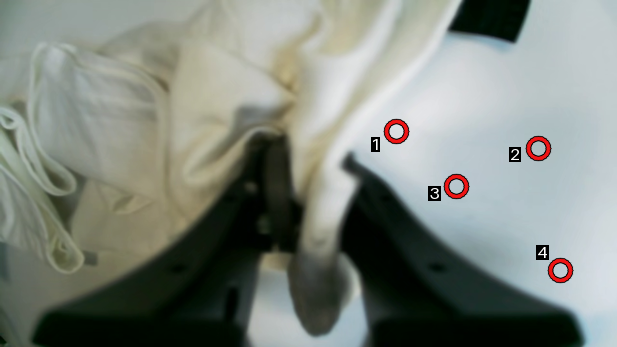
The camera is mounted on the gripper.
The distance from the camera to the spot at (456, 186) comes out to 96mm.
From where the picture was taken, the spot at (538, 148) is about 87mm away.
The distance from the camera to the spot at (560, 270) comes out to 87mm.
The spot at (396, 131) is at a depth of 103mm.
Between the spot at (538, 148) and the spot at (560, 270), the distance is 41mm.
